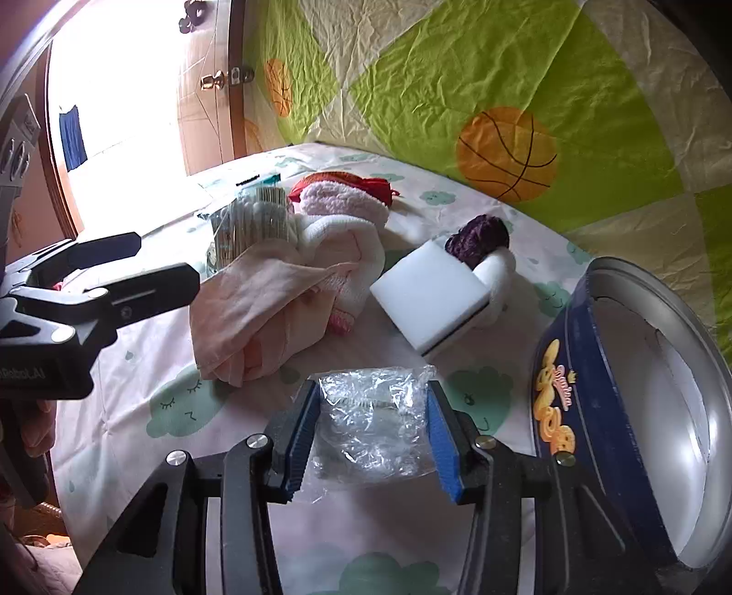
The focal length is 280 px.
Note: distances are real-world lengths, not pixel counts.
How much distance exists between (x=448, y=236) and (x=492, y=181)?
0.159m

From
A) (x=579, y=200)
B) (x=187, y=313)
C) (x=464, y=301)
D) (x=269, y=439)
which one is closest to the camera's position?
(x=269, y=439)

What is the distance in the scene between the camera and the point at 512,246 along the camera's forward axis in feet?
0.946

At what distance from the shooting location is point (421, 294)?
0.163m

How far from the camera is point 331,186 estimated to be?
0.707 ft

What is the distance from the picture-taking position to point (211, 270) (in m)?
0.157

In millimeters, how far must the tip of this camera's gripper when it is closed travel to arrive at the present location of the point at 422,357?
54

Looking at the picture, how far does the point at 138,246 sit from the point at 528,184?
1.433 feet

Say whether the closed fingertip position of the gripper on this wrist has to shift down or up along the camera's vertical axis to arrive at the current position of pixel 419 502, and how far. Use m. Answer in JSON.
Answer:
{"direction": "down", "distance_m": 0.054}

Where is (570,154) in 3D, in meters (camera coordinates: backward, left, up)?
(-0.233, -0.245, 0.196)

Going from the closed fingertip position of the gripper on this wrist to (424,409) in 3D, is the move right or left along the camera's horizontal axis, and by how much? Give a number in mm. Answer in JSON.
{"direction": "right", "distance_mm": 23}

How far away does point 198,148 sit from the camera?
0.855m

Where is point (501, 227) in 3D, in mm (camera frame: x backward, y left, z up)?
(-211, -111, 74)

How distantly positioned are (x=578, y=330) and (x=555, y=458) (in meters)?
0.087

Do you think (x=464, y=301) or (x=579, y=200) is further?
(x=579, y=200)

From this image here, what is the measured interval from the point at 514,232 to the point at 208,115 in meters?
0.994

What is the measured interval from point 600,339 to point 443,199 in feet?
1.024

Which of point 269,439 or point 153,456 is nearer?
point 269,439

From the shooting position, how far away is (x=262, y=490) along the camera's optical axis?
61 millimetres

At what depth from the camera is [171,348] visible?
0.159 meters

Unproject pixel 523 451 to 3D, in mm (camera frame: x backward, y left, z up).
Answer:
(-130, -88, -78)

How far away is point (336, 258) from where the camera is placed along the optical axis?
0.200 meters

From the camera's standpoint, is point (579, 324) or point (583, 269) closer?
point (579, 324)

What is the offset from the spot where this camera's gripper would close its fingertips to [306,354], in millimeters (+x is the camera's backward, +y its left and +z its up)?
(-40, 40, 13)

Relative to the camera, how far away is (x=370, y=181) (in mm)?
308

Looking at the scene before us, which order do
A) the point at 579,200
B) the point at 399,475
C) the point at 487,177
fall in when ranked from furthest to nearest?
the point at 487,177 → the point at 579,200 → the point at 399,475

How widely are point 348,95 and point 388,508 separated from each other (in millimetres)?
577
